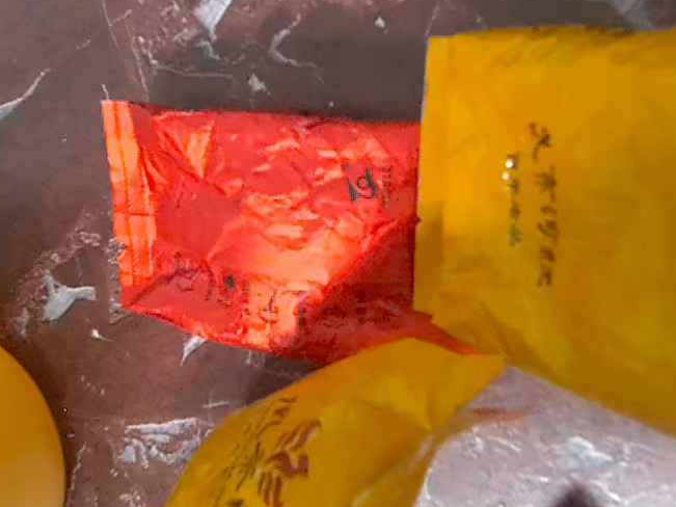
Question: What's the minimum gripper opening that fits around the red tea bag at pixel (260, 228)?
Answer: Best guess: 0.053 m.

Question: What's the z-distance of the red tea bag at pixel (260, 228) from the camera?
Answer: It's about 0.159 m away.

